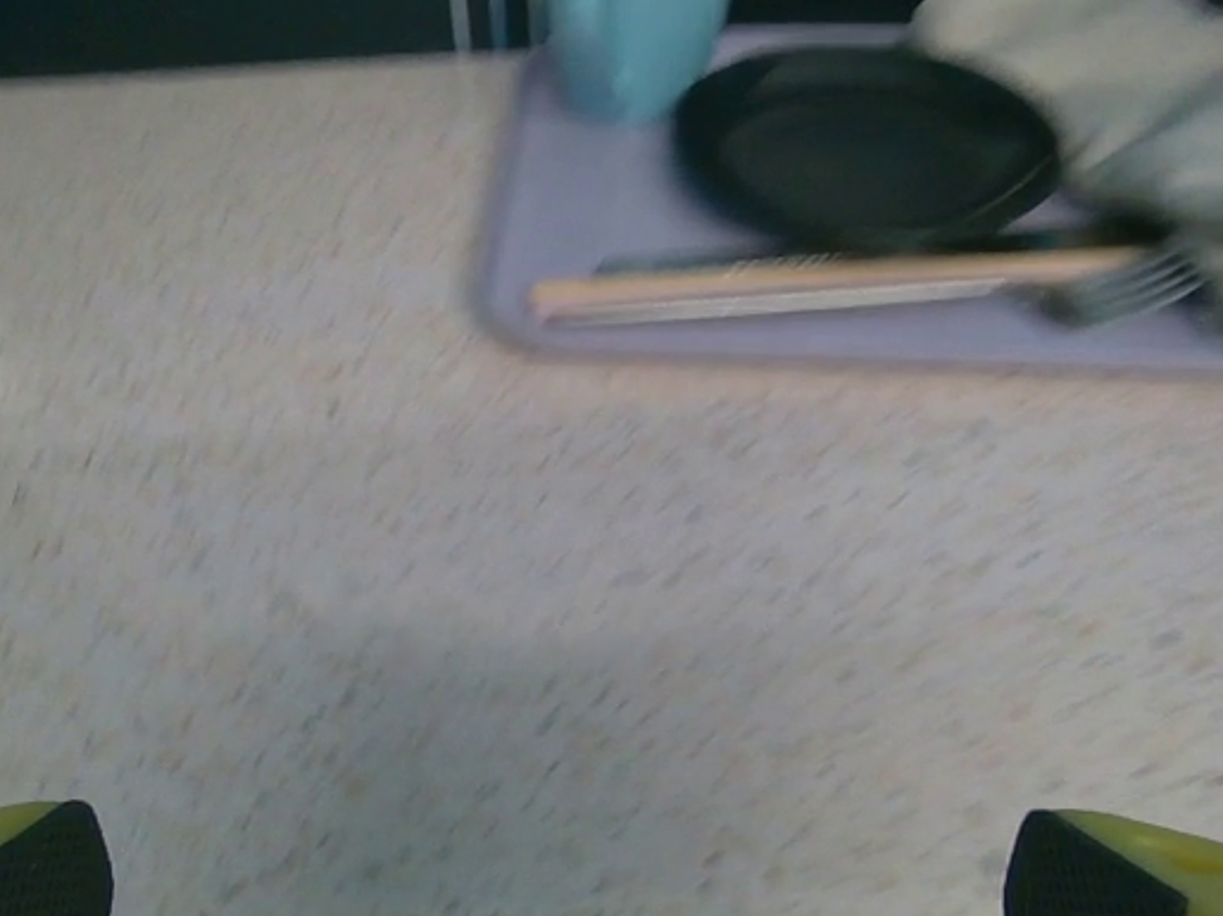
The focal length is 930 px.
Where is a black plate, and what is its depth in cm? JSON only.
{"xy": [843, 148], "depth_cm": 37.3}
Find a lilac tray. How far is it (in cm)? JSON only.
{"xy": [584, 196], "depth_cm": 37.6}
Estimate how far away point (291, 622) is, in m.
0.263
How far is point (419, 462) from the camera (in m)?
0.298
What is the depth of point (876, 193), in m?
0.356
